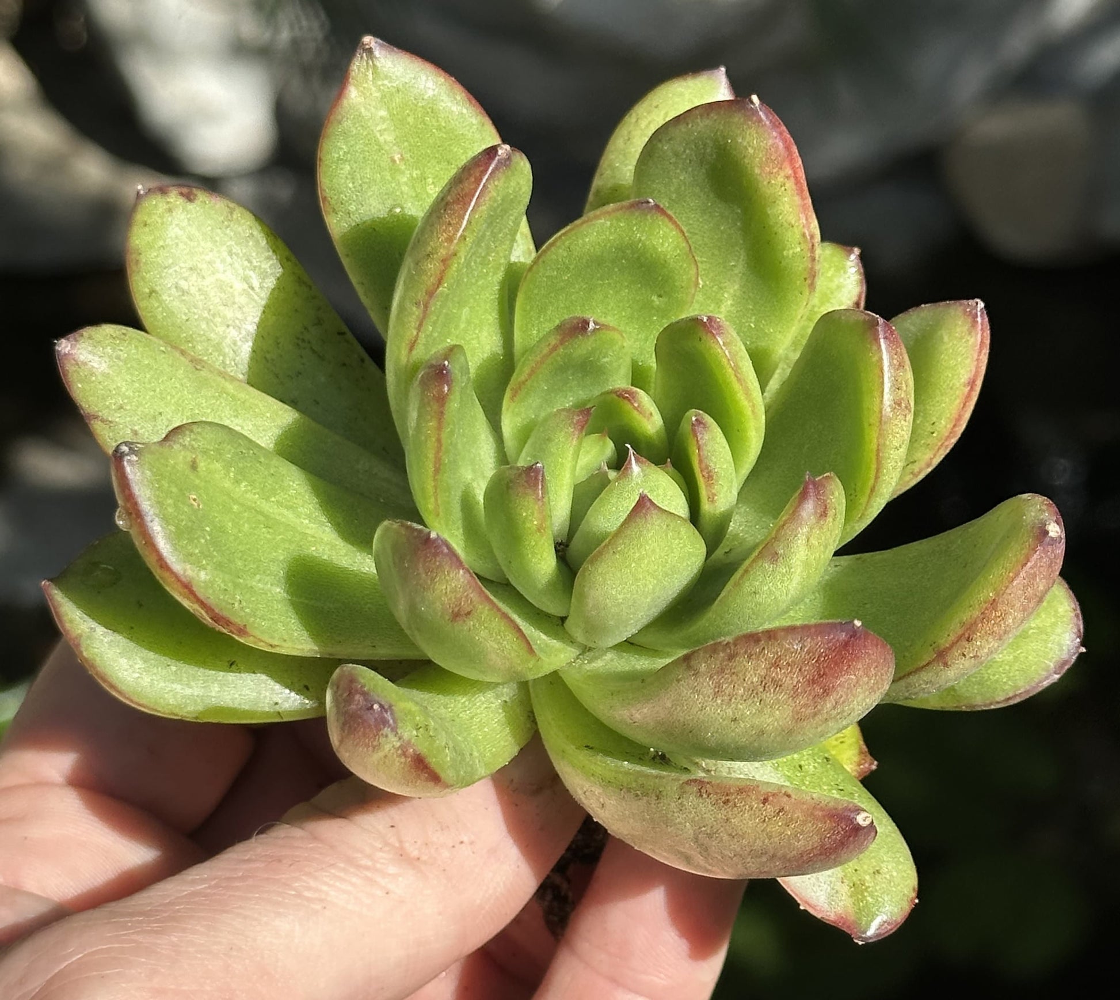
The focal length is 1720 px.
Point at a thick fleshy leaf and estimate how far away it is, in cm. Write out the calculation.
Location: (206, 393)
Edge pixels: (55, 352), (408, 487)
Span in pixels = √((408 − 55)² + (487 − 352)²) = 378 px
Physical span ≈ 3.8 cm
Distance from the camera = focal length × physical span ÷ span in pixels = 1720 × 3.8 ÷ 378 = 17.3 cm
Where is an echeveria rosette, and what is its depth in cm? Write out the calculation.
Location: (556, 488)
Edge pixels: (69, 338), (1073, 652)
Span in pixels = √((1073 − 69)² + (652 − 338)²) = 1052 px
Physical span ≈ 10.5 cm
Distance from the camera = focal length × physical span ÷ span in pixels = 1720 × 10.5 ÷ 1052 = 17.2 cm
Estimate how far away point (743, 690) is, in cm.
14.9
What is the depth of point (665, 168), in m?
0.175
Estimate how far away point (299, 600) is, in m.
0.167
